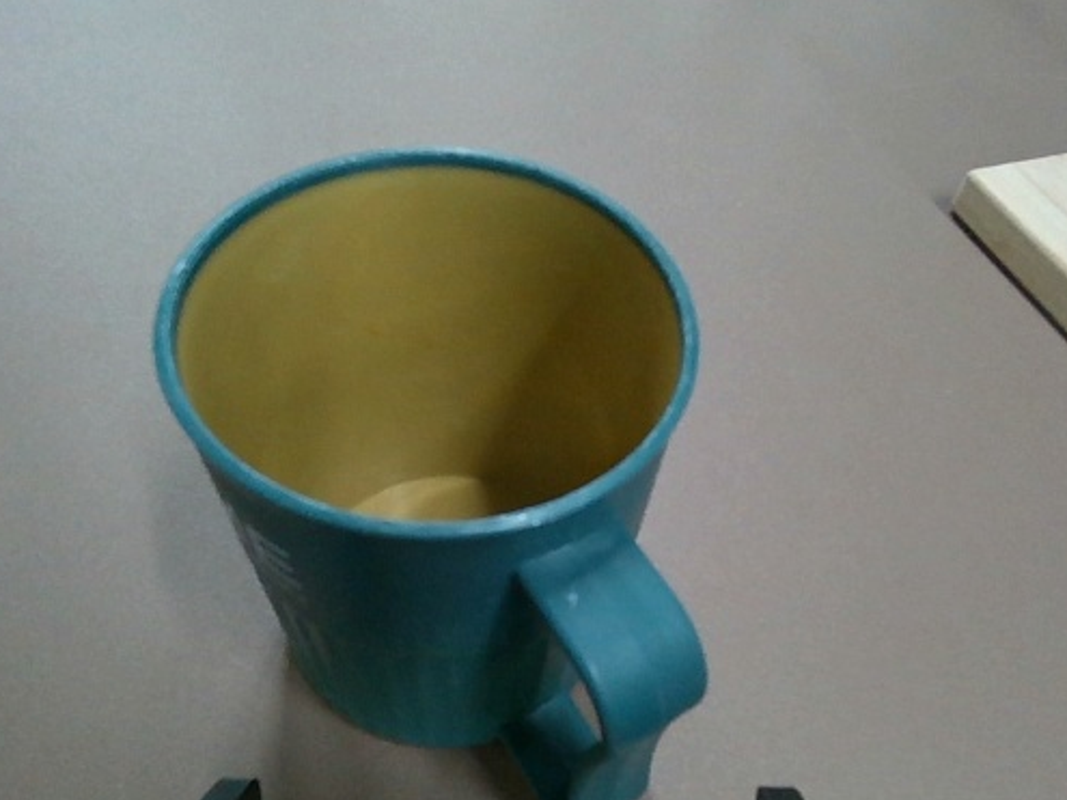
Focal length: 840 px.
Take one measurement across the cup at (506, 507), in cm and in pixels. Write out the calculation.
Actual span ≈ 12.3 cm
Edges: (338, 161), (644, 789)
Apparent span = sqrt((644 - 338)^2 + (789 - 161)^2) = 699 px
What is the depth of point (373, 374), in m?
0.182
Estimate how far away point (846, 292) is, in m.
0.287
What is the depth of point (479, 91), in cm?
33.9
